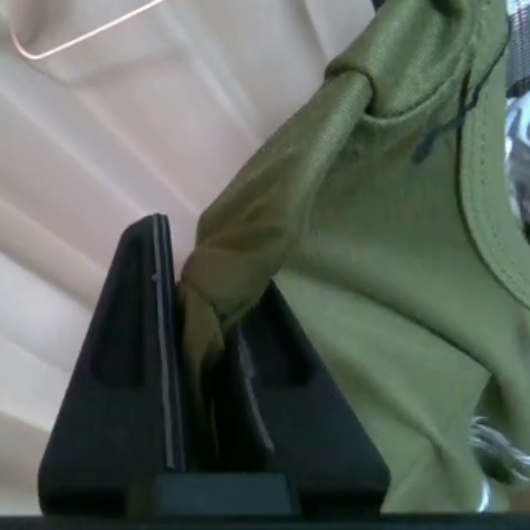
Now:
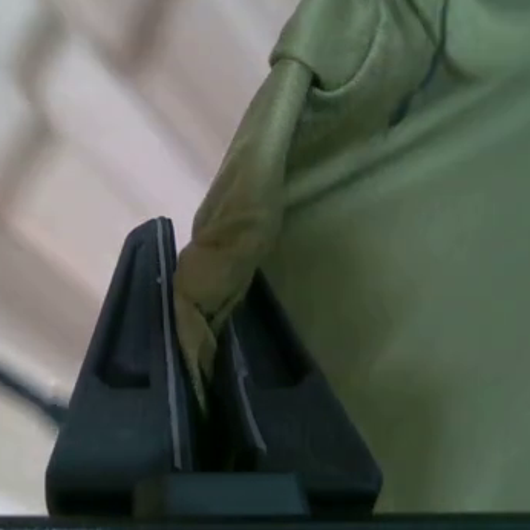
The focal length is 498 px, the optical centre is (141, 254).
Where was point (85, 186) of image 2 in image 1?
out of view
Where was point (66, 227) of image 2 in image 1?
out of view
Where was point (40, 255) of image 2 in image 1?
out of view
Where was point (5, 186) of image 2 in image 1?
out of view
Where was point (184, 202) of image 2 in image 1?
[11, 285]
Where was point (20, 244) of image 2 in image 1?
out of view
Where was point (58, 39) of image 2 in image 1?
out of view
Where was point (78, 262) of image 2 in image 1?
out of view
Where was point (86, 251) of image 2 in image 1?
out of view
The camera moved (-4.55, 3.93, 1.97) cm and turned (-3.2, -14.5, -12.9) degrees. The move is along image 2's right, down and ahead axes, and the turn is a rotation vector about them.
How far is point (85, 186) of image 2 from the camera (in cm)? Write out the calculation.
In image 1: out of view, so can't triangulate
Depth by eye ≈ 50.4 cm
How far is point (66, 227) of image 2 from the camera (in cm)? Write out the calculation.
In image 1: out of view, so can't triangulate
Depth by eye ≈ 53.2 cm
